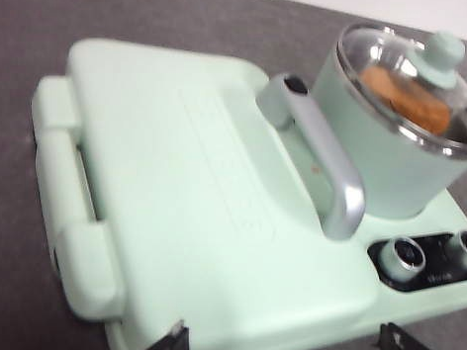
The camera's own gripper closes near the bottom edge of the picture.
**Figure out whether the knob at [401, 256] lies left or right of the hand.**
It's right for the knob at [401, 256].

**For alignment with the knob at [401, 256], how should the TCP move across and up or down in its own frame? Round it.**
To center the knob at [401, 256] on the tool axis, the gripper moves 9 centimetres right and 7 centimetres down.

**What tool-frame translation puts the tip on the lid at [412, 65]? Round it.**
That's 10 centimetres right, 7 centimetres up and 28 centimetres forward.

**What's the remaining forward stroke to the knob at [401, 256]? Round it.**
22 centimetres ahead.

